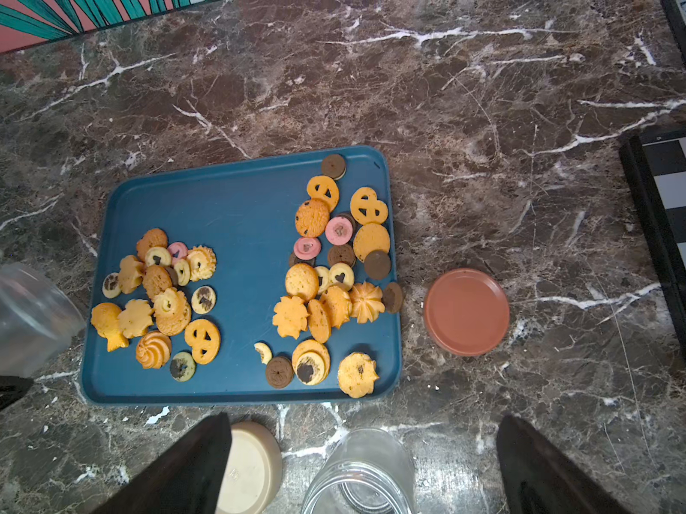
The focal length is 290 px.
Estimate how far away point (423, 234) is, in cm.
32.9
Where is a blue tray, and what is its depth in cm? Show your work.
Location: (227, 207)
Edge pixels: (229, 163), (243, 403)
Span in pixels = √((243 - 229)² + (403 - 163)²) = 240 px
True span ≈ 27.6 cm
Depth = focal length × true span / span in pixels = 290 × 27.6 / 240 = 33.4 cm
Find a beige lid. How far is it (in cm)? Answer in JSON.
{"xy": [253, 473], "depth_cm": 28.7}
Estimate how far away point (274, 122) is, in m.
0.392
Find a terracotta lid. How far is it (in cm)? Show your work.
Location: (467, 304)
Edge pixels: (424, 312), (509, 312)
Span in pixels = 509 - 424 = 85 px
True span ≈ 8.2 cm
Depth = focal length × true span / span in pixels = 290 × 8.2 / 85 = 28.0 cm
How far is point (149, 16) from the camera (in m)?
0.499
